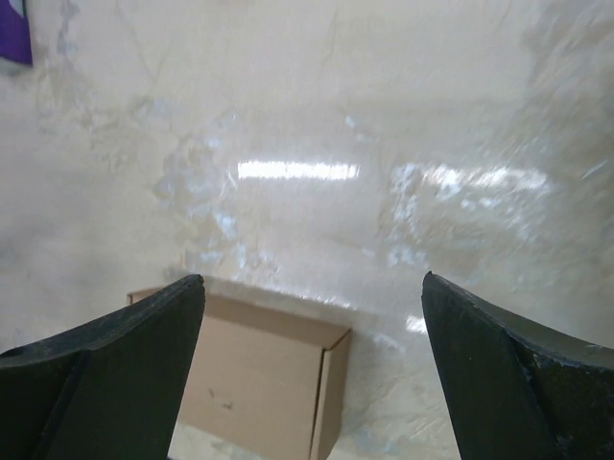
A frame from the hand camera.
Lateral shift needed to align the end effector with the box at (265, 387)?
3.3 cm to the left

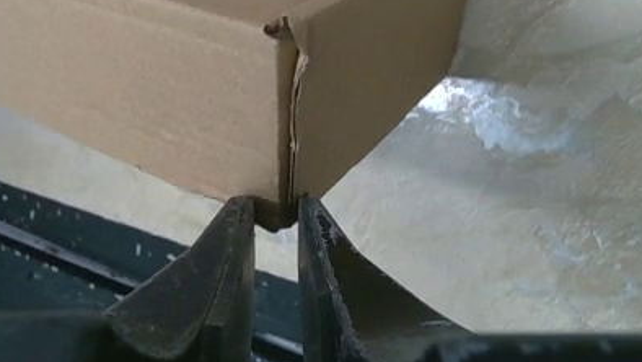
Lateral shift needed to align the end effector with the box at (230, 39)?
0.9 cm to the left

